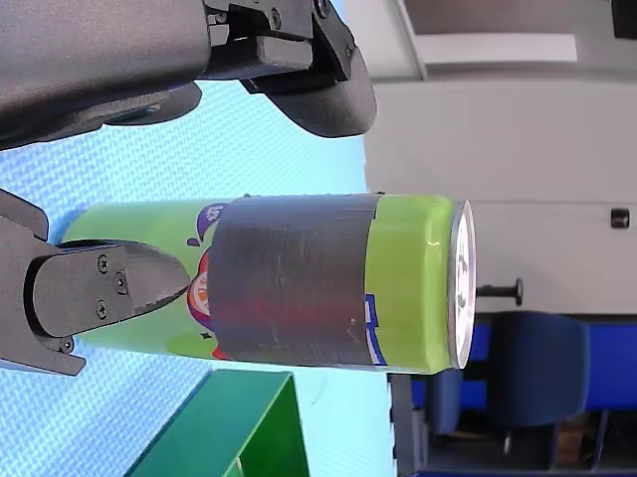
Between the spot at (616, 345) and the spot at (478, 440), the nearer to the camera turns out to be the spot at (616, 345).
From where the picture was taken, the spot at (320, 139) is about 0.5 m away.
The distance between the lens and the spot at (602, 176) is 2.2 m.
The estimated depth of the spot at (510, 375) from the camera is 2.3 m.
